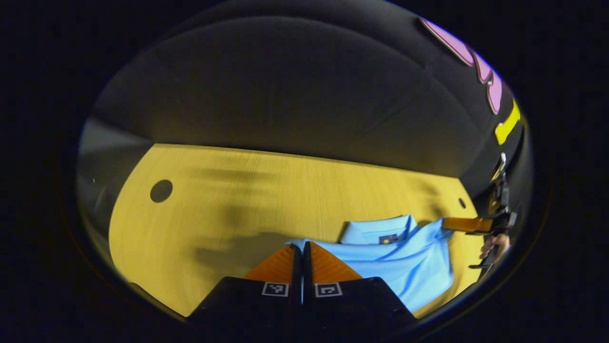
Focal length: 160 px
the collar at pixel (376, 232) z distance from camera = 22.1 centimeters
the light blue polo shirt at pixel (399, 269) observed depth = 16.5 centimeters
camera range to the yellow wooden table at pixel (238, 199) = 22.1 centimeters
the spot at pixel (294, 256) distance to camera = 10.9 centimeters
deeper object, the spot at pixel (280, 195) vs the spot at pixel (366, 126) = the spot at pixel (280, 195)
